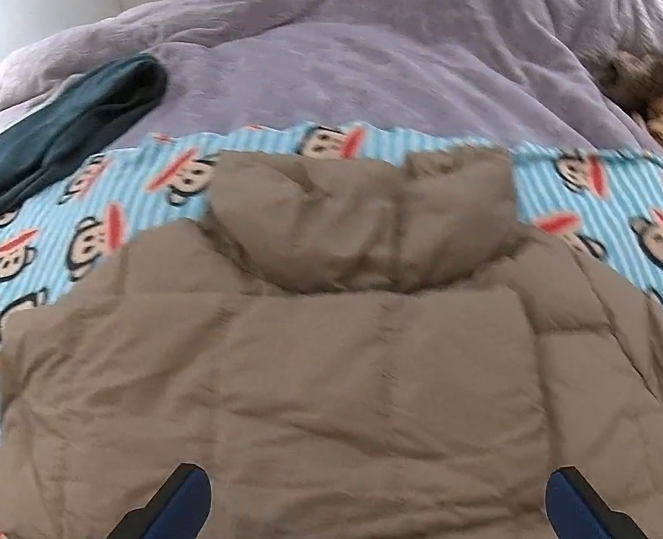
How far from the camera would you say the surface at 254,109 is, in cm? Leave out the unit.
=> 46.5
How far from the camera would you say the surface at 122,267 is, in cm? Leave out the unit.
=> 26.7
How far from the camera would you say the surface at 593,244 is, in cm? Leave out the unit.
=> 32.5
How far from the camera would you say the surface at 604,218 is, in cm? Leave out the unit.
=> 34.4
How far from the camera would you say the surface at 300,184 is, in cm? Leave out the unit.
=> 28.9
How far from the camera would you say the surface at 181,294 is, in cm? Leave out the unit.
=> 24.7
